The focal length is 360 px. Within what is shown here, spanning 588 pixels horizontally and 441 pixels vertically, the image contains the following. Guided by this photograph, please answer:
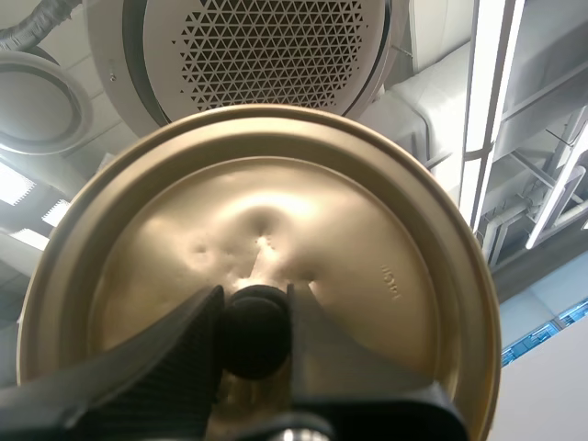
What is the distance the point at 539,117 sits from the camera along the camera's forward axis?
224.4 centimetres

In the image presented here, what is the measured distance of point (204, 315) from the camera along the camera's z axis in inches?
4.16

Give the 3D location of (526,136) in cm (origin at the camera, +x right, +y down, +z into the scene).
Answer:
(149.6, -55.0, 234.0)

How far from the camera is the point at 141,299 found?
5.73 inches

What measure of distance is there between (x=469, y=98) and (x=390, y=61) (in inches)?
22.71

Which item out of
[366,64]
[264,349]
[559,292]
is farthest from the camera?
[559,292]

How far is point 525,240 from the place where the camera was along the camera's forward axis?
4658mm

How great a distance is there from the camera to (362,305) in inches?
5.82

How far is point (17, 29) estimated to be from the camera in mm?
927

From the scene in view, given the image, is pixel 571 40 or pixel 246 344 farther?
pixel 571 40

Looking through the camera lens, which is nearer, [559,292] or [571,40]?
[571,40]

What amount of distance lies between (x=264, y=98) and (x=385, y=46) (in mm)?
464

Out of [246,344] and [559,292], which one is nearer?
[246,344]

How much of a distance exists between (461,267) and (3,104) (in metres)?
1.16

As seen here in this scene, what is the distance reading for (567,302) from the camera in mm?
4438

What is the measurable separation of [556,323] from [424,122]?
4.07 m

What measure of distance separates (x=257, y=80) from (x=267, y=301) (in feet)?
3.41

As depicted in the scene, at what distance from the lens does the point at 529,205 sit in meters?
3.98

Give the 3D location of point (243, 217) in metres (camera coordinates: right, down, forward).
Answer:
(-0.025, -0.001, 0.153)

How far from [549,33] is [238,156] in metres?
2.38

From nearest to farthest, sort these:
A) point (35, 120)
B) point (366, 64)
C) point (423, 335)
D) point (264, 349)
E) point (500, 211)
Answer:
1. point (264, 349)
2. point (423, 335)
3. point (35, 120)
4. point (366, 64)
5. point (500, 211)

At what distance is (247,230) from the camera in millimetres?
152

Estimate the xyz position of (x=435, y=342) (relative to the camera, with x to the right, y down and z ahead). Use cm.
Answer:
(5.5, 5.0, 14.6)
